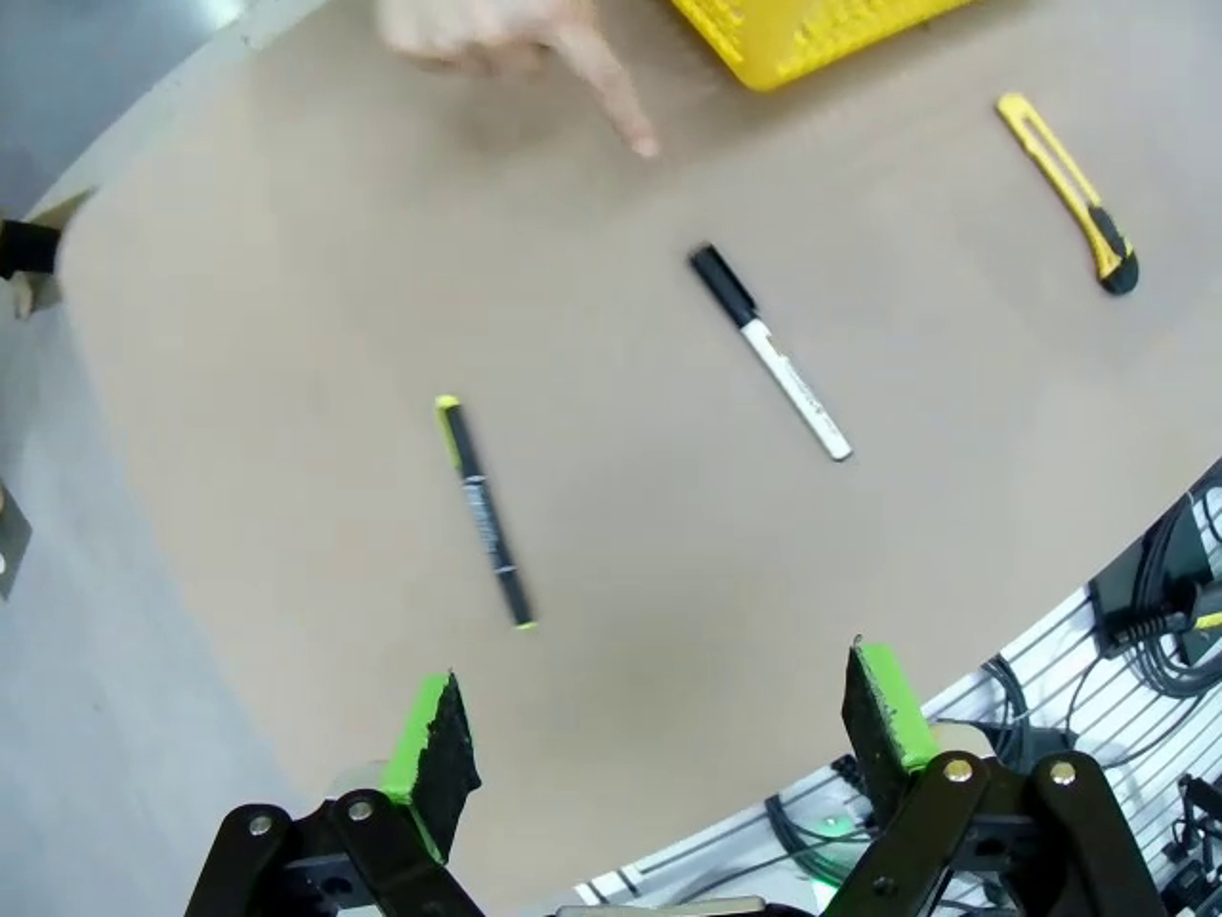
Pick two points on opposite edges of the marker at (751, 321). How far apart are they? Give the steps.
True span: about 13.7 cm
Opposite edges: (698, 249), (849, 455)
Span in pixels = sqrt((849 - 698)^2 + (455 - 249)^2) = 255 px
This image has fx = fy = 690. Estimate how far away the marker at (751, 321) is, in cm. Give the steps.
Depth = focal length * true span / span in pixels = 690 * 13.7 / 255 = 37.1 cm
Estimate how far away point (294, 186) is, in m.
0.381
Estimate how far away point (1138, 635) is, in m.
0.446
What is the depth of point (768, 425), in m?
0.363
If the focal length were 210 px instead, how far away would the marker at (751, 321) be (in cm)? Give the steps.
Depth = focal length * true span / span in pixels = 210 * 13.7 / 255 = 11.3 cm
